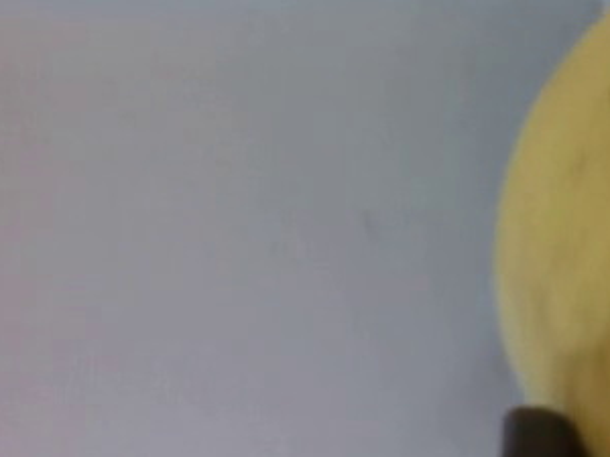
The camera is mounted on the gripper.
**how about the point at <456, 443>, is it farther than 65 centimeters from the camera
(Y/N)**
Y

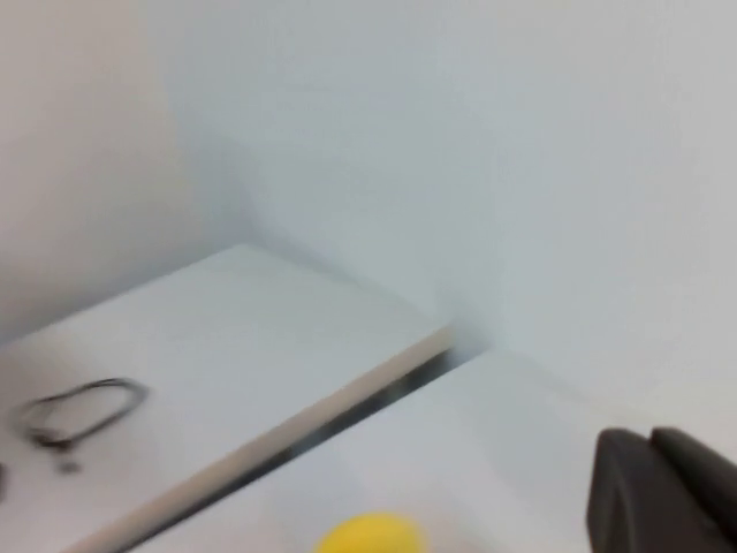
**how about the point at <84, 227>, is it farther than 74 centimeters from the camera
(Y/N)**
Y

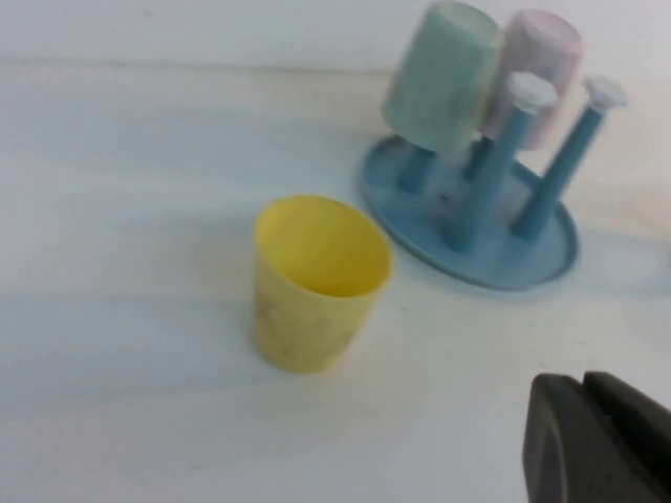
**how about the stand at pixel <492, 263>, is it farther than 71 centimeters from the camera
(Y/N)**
N

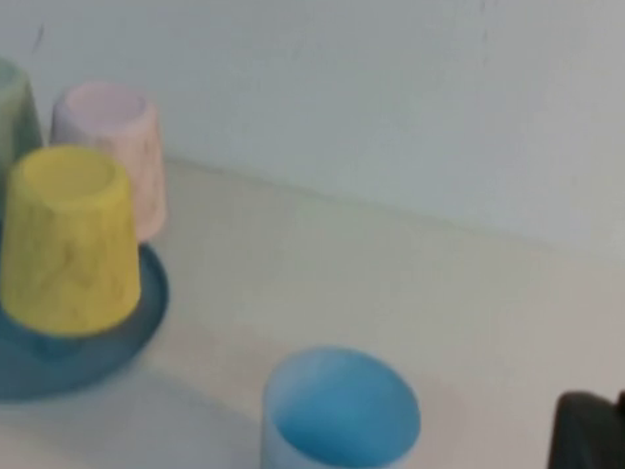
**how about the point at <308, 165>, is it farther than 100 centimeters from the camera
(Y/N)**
N

